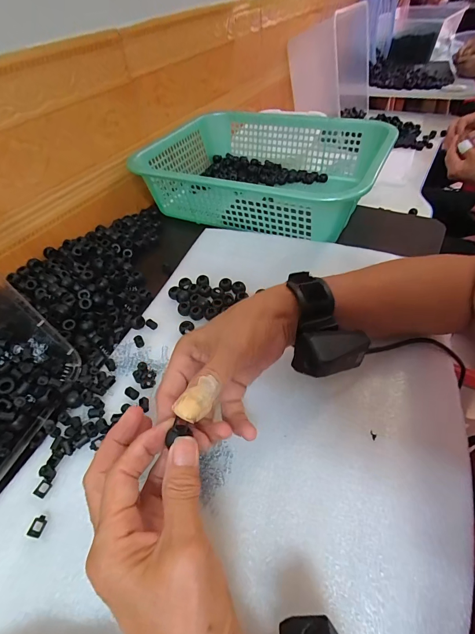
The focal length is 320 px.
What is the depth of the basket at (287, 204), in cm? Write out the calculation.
Opposite edges: (127, 160), (375, 181)
Real span ~ 42.3 cm
Apparent span = sqrt((375 - 127)**2 + (181 - 160)**2) = 249 px
Distance from the camera = focal length * real span / apparent span = 320 * 42.3 / 249 = 54.4 cm
